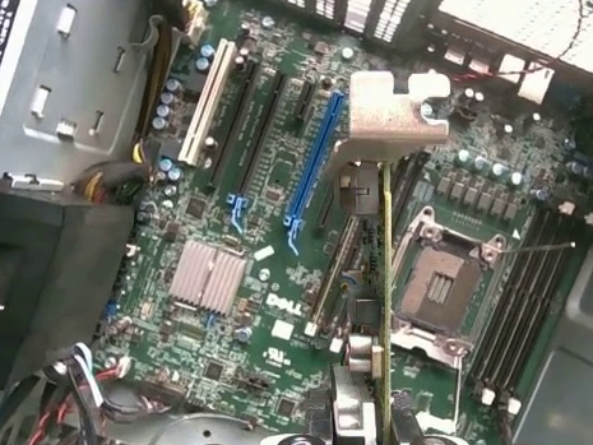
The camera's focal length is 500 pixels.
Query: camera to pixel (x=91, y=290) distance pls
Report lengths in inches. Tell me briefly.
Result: Close to 12.1 inches.
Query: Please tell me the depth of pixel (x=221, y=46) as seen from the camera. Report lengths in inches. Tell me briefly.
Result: The depth is 13.4 inches.
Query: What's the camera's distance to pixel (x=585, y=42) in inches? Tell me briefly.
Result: I'd estimate 11.1 inches.
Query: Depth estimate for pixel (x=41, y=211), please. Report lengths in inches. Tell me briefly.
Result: The depth is 9.3 inches.
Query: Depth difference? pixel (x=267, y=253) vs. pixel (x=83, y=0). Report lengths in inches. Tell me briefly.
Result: Pixel (x=267, y=253) is 4.3 inches farther back.
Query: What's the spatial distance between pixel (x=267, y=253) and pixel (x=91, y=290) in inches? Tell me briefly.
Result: About 4.6 inches.
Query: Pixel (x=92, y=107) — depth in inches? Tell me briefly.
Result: Close to 11.4 inches.
